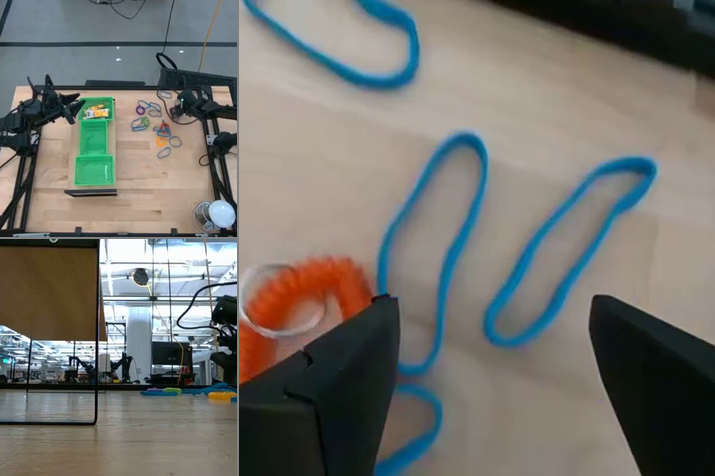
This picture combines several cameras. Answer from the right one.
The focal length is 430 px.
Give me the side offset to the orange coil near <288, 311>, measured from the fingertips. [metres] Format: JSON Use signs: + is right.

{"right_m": -0.058}

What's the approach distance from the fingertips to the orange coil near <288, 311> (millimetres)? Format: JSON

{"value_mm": 11}

